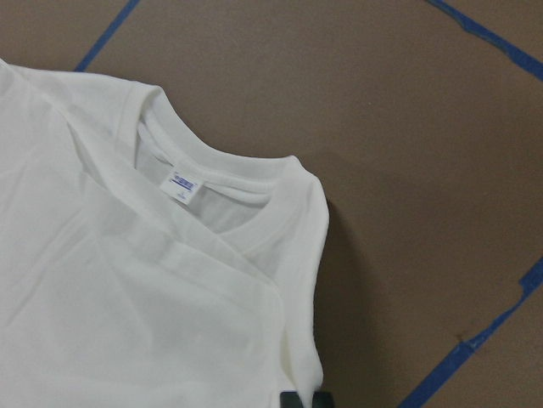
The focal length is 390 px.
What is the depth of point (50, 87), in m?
0.366
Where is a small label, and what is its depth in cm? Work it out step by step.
Pixel: (181, 187)
Endpoints: (173, 197), (186, 176)
Apparent size = sqrt((186 - 173)^2 + (197 - 176)^2) = 25 px
Physical size ≈ 2.0 cm
Distance = focal length * physical size / apparent size = 390 * 2.0 / 25 = 31.2 cm
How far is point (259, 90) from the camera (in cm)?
33.4
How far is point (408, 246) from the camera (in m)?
0.284
